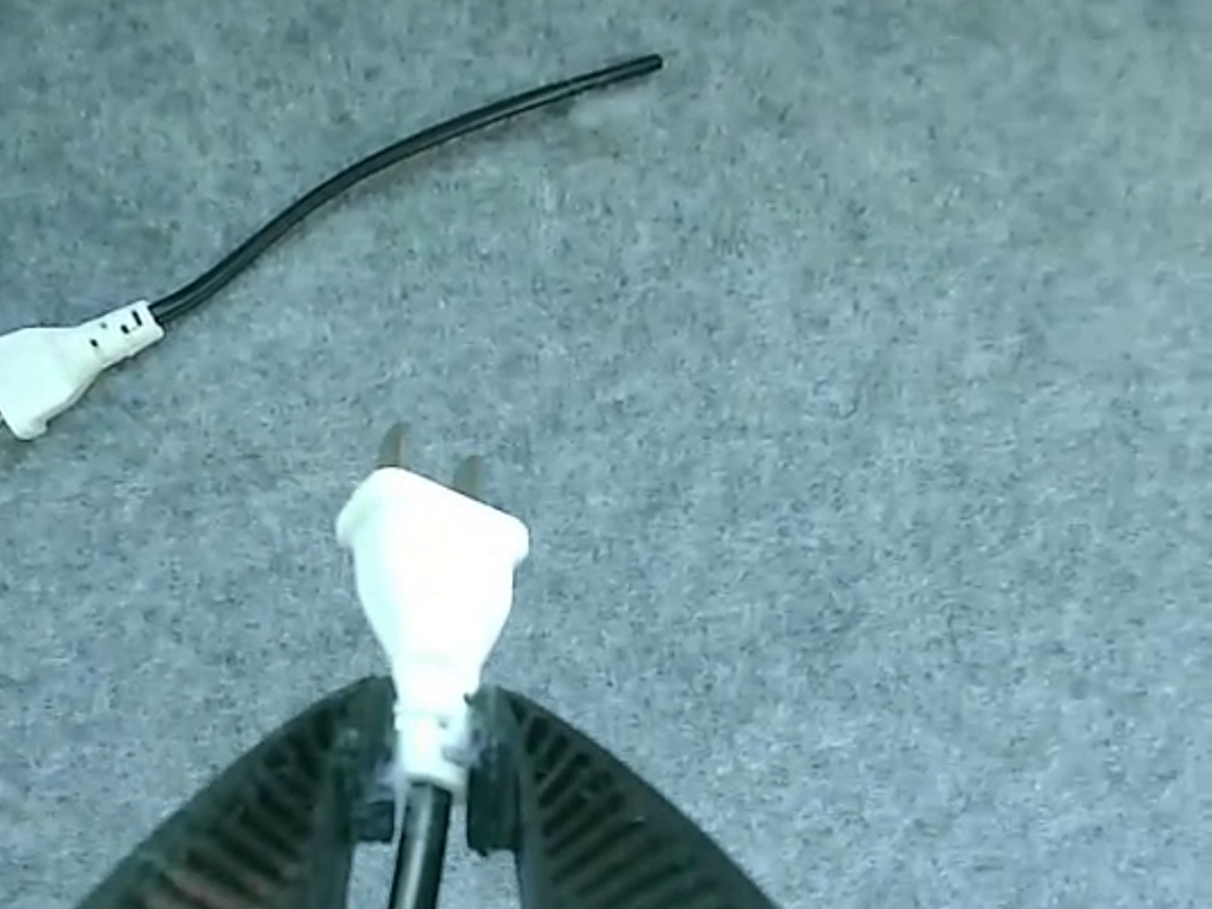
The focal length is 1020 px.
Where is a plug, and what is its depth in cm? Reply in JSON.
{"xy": [35, 372], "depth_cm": 21.9}
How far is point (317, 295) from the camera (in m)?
0.23
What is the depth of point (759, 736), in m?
0.26
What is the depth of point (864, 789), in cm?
26.6
